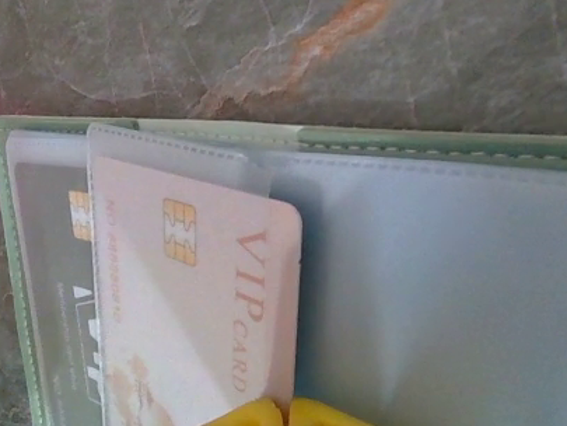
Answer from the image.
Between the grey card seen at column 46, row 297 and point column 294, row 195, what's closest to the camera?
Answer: Point column 294, row 195
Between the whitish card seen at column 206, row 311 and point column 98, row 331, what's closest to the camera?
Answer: The whitish card seen at column 206, row 311
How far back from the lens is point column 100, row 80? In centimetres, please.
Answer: Around 12.7 centimetres
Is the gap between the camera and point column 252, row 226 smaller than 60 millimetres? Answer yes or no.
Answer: No
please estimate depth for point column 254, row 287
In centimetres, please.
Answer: Around 8.9 centimetres
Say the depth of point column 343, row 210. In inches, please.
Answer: Around 3.2 inches
